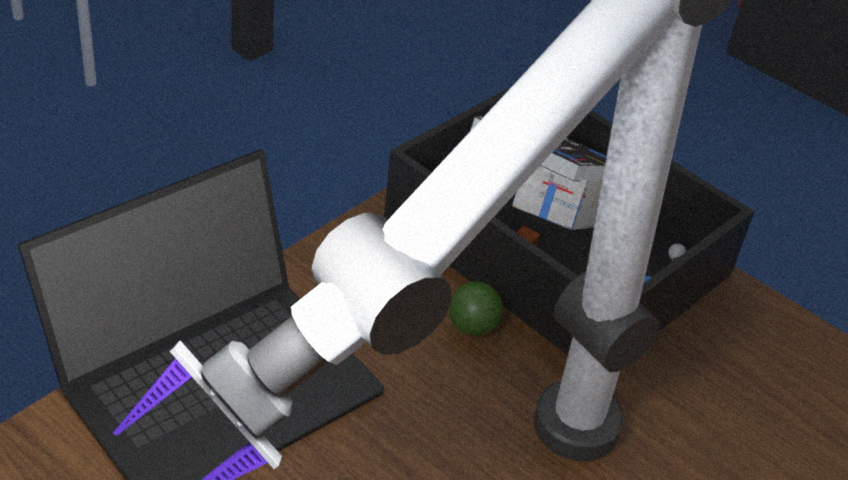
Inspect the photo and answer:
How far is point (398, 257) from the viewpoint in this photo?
3.159 ft

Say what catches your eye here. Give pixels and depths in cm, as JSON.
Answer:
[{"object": "laptop", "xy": [167, 293], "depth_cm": 149.5}]

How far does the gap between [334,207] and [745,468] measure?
161.0 centimetres

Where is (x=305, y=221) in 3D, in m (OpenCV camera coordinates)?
(-0.279, -0.044, 2.876)

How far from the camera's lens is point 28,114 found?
307.5cm

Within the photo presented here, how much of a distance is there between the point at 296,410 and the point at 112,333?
239 mm

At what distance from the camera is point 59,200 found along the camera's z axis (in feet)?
9.348

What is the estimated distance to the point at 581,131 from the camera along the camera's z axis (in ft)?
5.910

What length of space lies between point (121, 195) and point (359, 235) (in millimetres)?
2019

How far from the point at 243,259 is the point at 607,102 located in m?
1.989

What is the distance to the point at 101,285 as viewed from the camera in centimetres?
143.3

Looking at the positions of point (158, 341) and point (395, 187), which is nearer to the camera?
point (158, 341)

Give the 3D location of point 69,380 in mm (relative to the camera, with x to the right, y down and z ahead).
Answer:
(-420, 166, 1446)

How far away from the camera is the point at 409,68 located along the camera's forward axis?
338.5 centimetres

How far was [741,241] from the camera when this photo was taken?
1.677 meters

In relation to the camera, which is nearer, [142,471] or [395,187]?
[142,471]

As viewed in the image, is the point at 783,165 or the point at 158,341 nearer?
the point at 158,341

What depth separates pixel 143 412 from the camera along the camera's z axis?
1.016 meters
